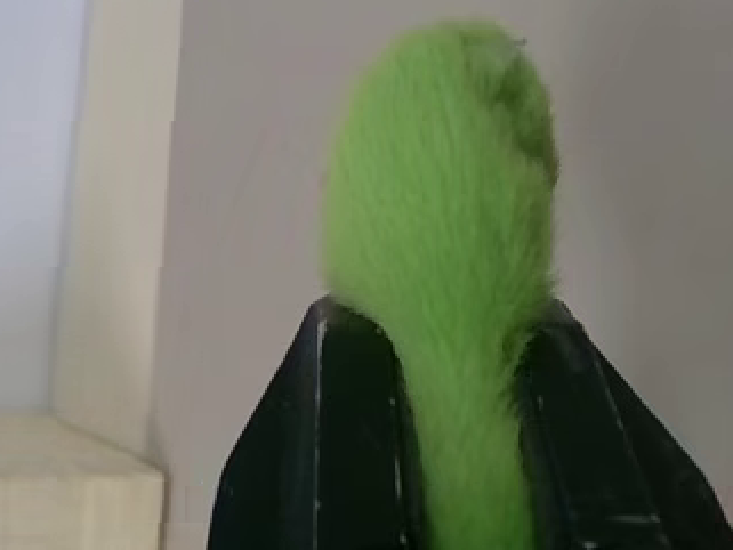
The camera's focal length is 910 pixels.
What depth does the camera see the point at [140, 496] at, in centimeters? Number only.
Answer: 36.4
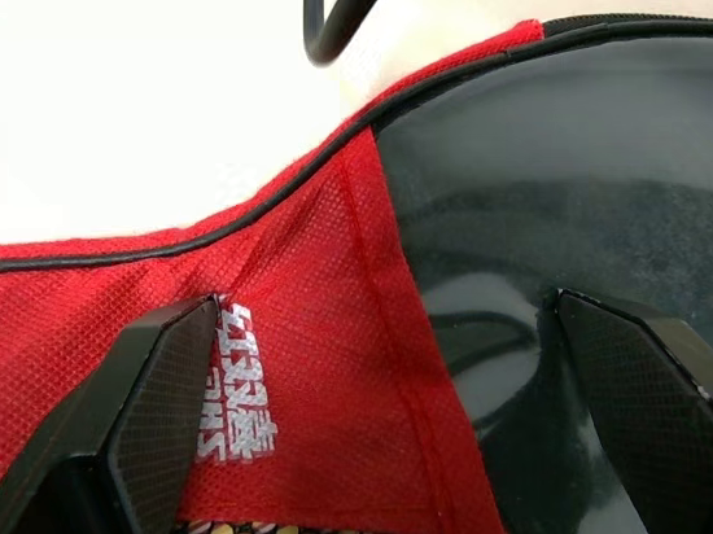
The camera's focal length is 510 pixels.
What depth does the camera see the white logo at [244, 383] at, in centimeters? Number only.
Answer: 9.4
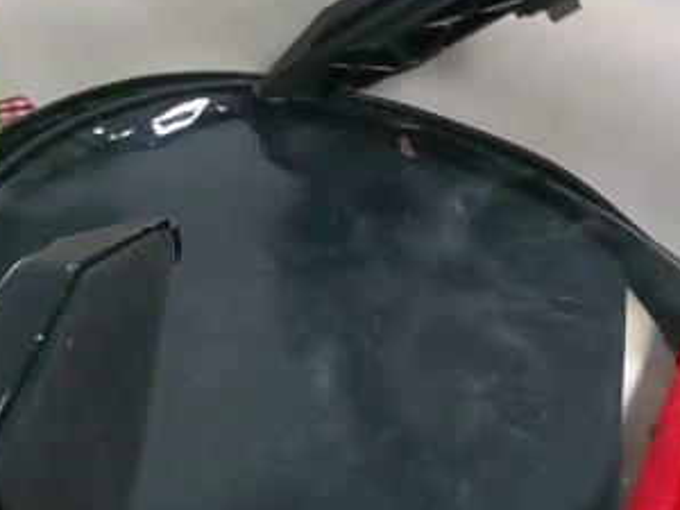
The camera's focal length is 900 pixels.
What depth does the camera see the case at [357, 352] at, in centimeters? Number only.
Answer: 20.4
